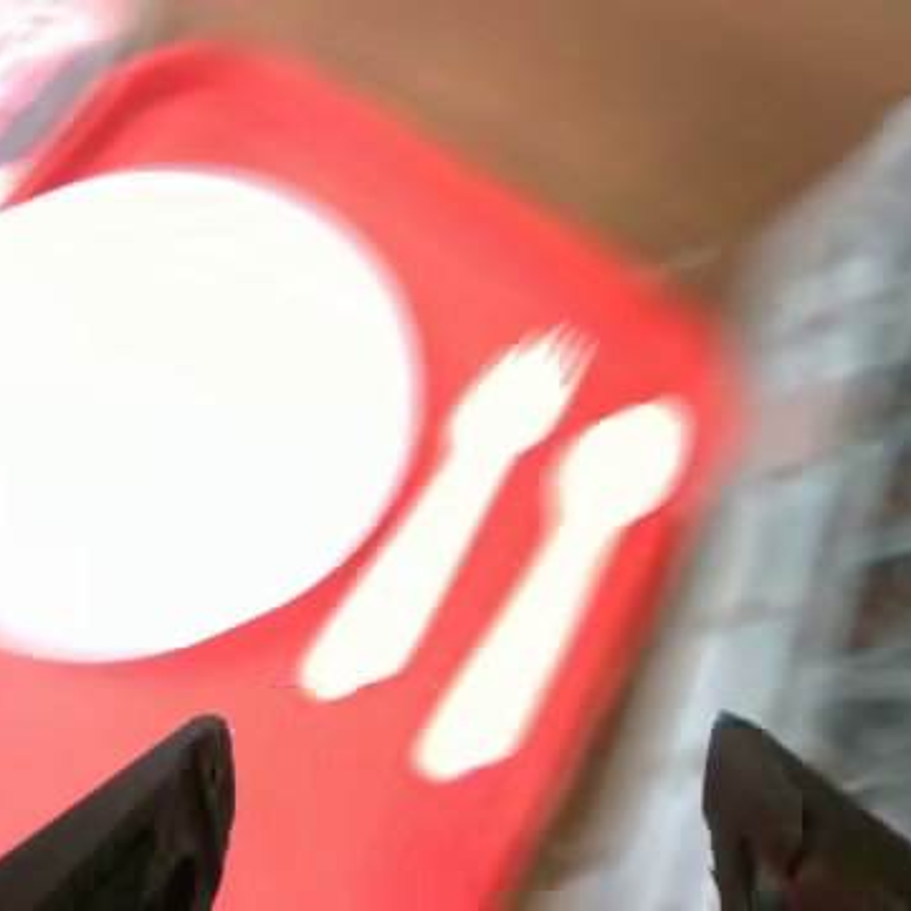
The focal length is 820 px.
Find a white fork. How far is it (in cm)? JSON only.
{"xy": [441, 532], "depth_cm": 32.5}
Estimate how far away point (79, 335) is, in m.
0.327
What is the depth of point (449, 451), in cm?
34.0
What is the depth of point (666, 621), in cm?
31.7
